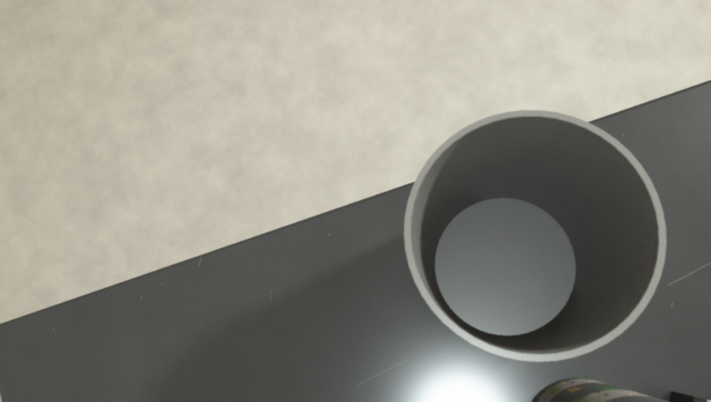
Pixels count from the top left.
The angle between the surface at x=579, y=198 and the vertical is 4°.
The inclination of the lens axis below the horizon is 76°.
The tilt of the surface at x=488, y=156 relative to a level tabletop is 88°.
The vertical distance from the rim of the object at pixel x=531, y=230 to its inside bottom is 4.1 in.
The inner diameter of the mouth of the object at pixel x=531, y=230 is 3.1 in.
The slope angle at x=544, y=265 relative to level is 0°.
